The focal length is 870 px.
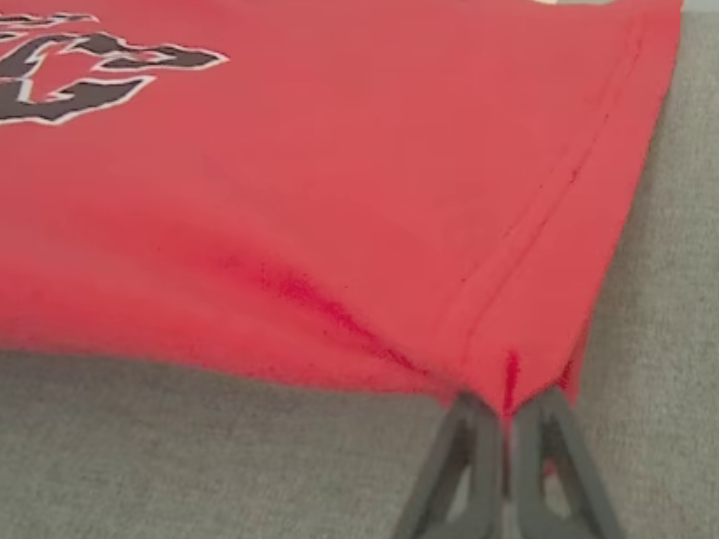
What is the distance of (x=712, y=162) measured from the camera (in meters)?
0.232

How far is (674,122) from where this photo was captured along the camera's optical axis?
252mm

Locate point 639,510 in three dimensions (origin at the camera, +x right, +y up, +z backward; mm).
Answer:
(55, -48, -160)

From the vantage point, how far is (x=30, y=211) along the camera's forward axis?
219mm

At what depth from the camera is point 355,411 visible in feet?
0.644

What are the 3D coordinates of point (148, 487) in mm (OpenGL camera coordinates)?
(-46, -48, -196)

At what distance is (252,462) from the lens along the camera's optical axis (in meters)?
0.193

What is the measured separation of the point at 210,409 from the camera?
20.7cm

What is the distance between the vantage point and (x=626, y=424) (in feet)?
0.575

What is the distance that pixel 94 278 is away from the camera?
19.4 centimetres

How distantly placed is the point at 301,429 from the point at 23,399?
0.073 metres

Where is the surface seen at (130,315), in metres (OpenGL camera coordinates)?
(-0.045, -0.010, -0.187)

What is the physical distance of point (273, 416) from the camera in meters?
0.201

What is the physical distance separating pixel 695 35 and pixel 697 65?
0.082ft
